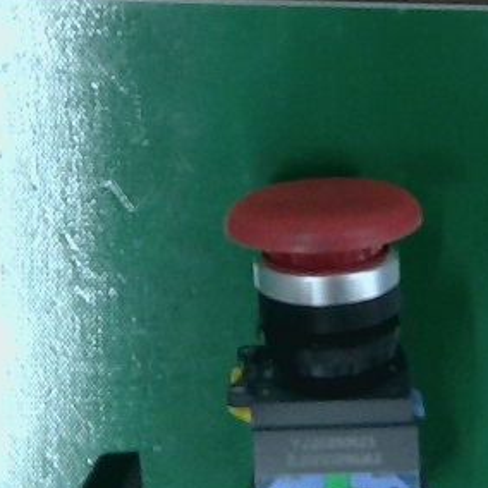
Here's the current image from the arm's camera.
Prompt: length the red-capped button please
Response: 3.8 cm.

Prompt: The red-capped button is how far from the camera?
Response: 15.2 cm.

